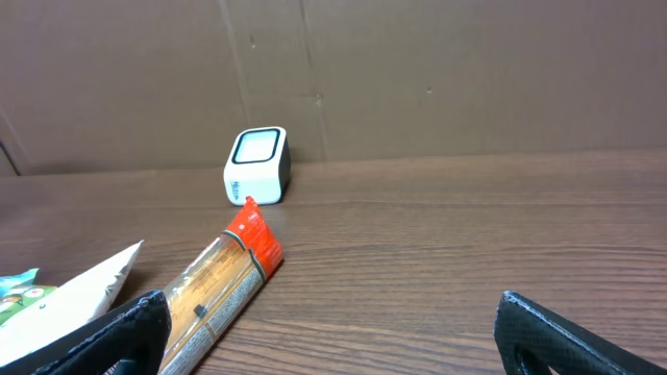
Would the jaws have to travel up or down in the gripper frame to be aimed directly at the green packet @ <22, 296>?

down

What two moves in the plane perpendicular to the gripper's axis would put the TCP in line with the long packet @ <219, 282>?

left by 10.2 cm; down by 13.6 cm

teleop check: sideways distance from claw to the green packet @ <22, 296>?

left by 32.0 cm

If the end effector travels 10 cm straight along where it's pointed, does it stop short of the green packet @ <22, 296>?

yes

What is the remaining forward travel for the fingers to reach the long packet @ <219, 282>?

17.0 cm

